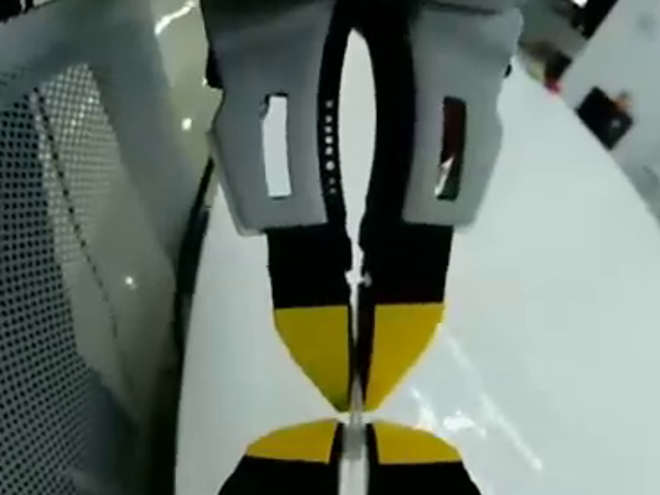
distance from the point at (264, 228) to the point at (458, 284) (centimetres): 25.1
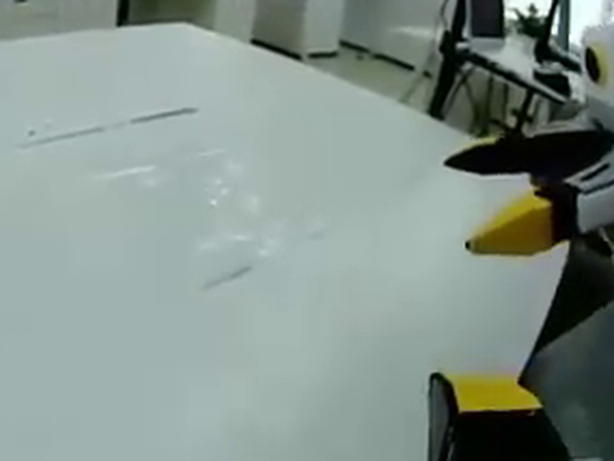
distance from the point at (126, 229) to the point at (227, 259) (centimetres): 10.1
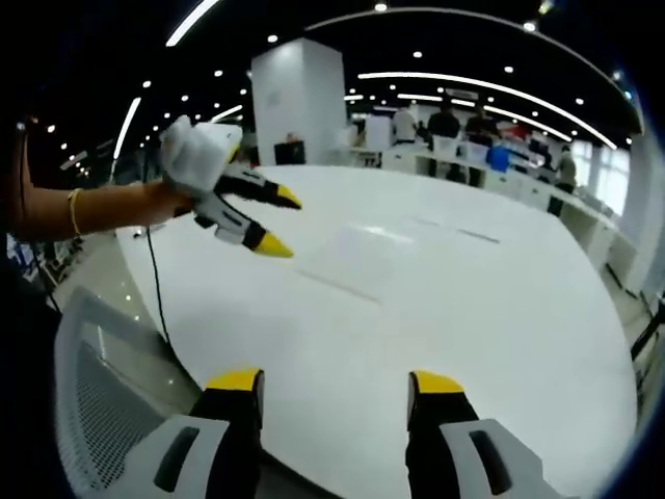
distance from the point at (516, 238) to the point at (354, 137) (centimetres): 246.8
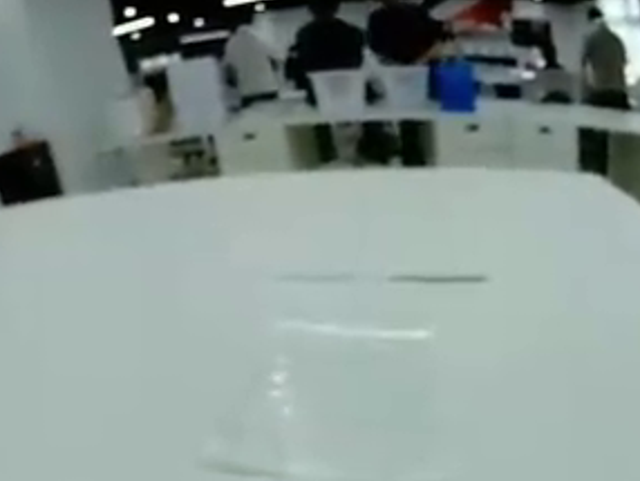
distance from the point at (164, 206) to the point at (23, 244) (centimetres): 33.7
